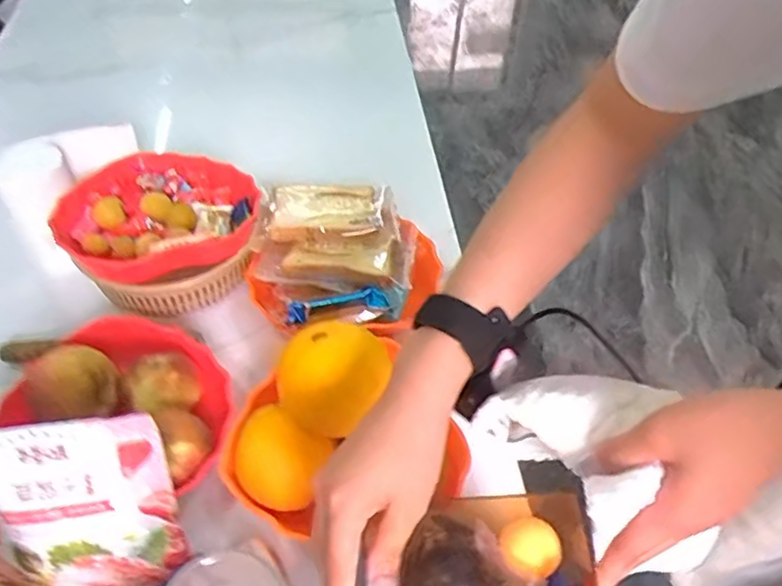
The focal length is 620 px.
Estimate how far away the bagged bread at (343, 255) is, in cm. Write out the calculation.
Edges: (251, 247), (414, 247)
True span ≈ 18.0 cm
Span in pixels = 414 - 251 = 163 px
Distance from the camera = focal length * true span / span in pixels = 620 * 18.0 / 163 = 68.5 cm
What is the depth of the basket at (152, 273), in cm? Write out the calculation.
Edges: (49, 223), (256, 223)
True span ≈ 23.0 cm
Span in pixels = 256 - 49 = 207 px
Distance from the camera = focal length * true span / span in pixels = 620 * 23.0 / 207 = 68.9 cm
